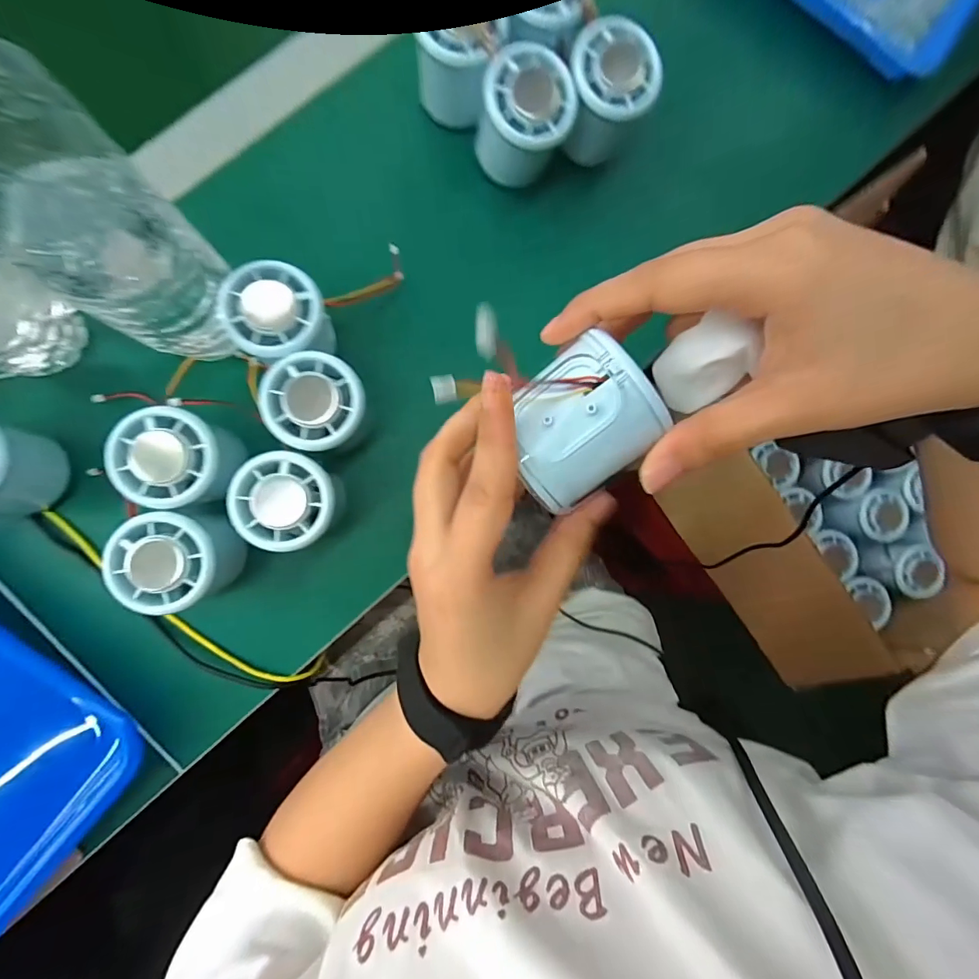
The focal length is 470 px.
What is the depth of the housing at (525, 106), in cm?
30.9
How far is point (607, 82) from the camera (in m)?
0.29
